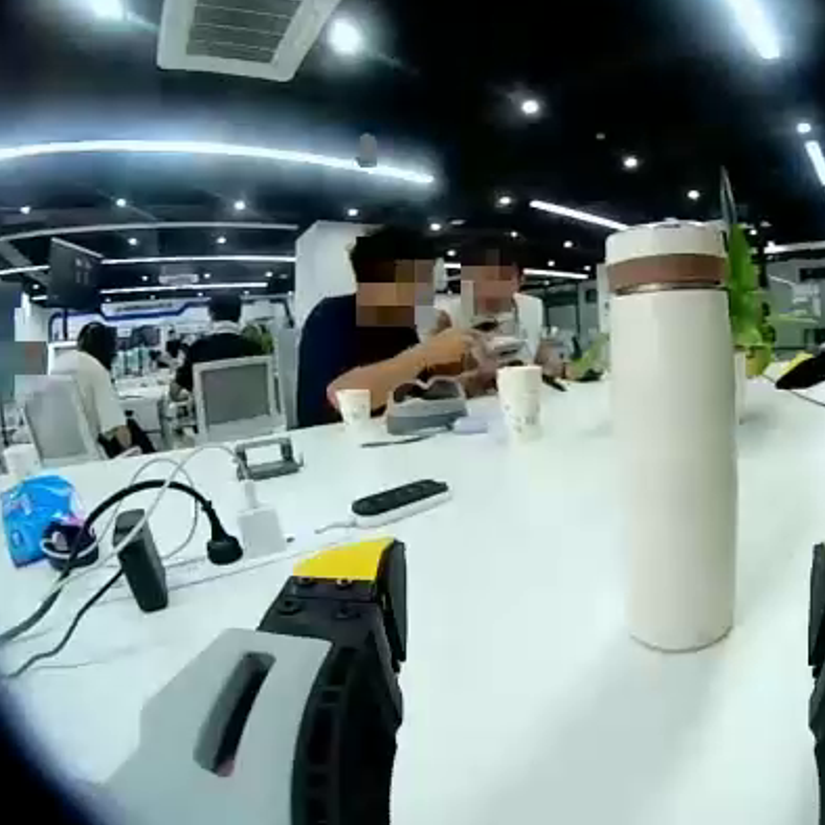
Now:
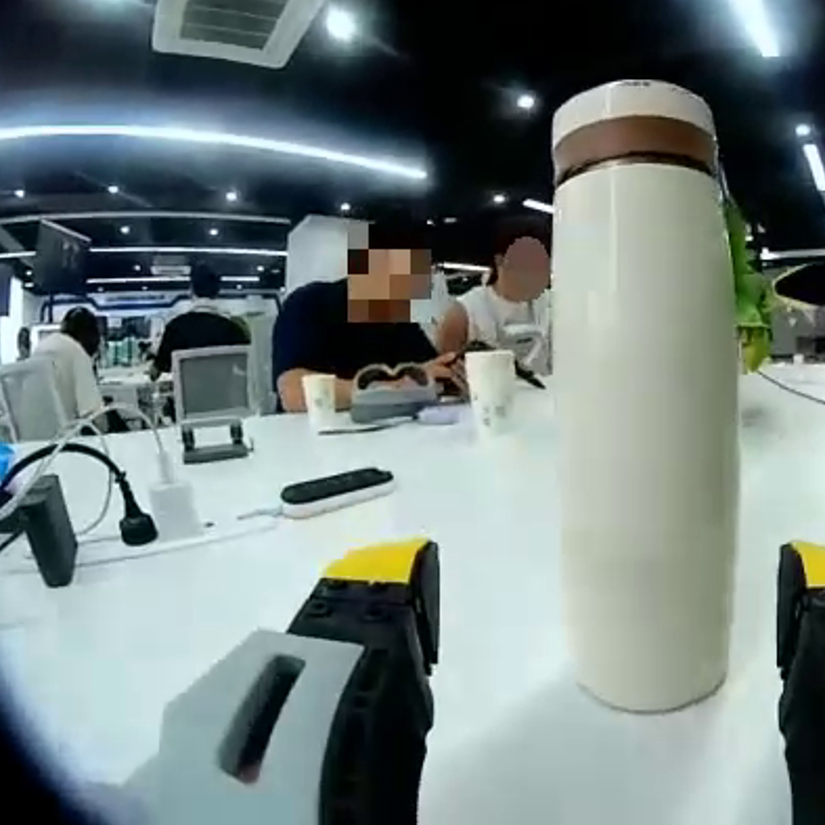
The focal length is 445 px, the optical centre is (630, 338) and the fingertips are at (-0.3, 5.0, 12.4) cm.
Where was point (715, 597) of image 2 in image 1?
[729, 564]
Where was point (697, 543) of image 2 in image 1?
[714, 534]
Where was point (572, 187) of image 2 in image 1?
[624, 301]
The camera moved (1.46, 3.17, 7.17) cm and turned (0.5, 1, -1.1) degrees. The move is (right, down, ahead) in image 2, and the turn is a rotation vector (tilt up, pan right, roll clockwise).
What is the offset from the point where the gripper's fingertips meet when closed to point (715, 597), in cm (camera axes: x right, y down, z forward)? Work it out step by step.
Match in image 1: (729, 564)
Lens distortion: too large to triangulate
Depth ≈ 13.2 cm
Right of the camera ≈ 2.9 cm
Down from the camera ≈ 8.9 cm
From the fingertips = (right, down, depth) - fingertips = (2.9, 8.9, 13.2) - (-0.3, 5.0, 12.4) = (3.2, 3.9, 0.8) cm
If I closed now, would that point be between the fingertips? no
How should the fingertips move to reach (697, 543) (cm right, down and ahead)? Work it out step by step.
Match in image 1: (714, 534)
Lens distortion: too large to triangulate
Depth ≈ 12.8 cm
Right of the camera ≈ 2.1 cm
Down from the camera ≈ 6.4 cm
From the fingertips = (right, down, depth) - fingertips = (2.1, 6.4, 12.8) - (-0.3, 5.0, 12.4) = (2.4, 1.4, 0.4) cm
If I closed now, would that point be between the fingertips? maybe
